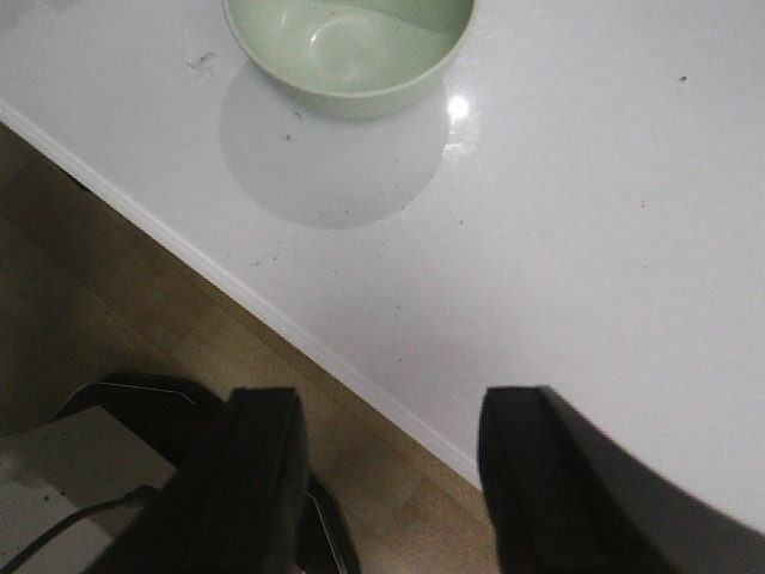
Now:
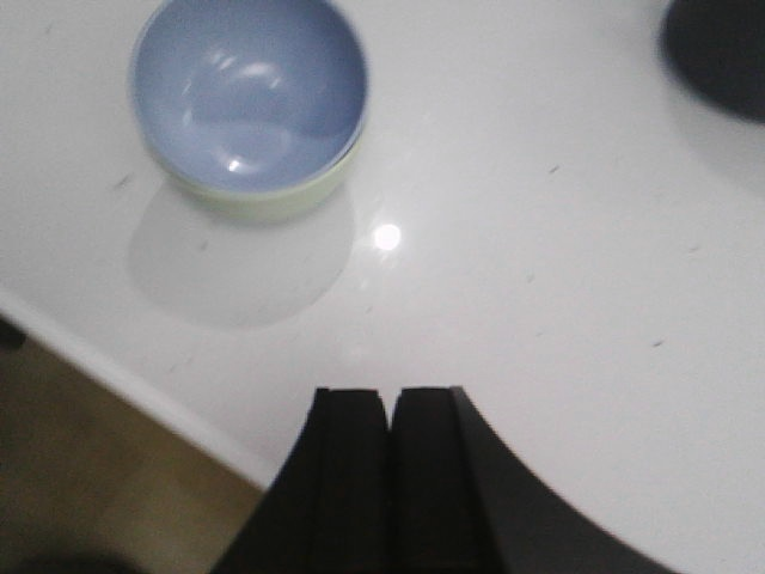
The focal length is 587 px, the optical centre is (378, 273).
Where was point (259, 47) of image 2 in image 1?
out of view
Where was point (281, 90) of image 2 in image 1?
out of view
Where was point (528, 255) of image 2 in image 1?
[643, 173]
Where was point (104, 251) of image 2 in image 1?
[188, 135]
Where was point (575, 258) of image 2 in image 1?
[696, 181]
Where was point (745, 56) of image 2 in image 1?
out of view
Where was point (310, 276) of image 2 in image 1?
[398, 180]
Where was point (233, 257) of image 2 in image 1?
[319, 152]
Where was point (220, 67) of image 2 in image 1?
out of view
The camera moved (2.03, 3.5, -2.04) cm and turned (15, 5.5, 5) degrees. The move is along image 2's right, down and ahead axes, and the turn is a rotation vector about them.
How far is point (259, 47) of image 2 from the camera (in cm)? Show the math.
In image 1: out of view, so can't triangulate
Depth ~ 38.9 cm
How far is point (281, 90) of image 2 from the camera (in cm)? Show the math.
In image 1: out of view, so can't triangulate
Depth ~ 40.3 cm
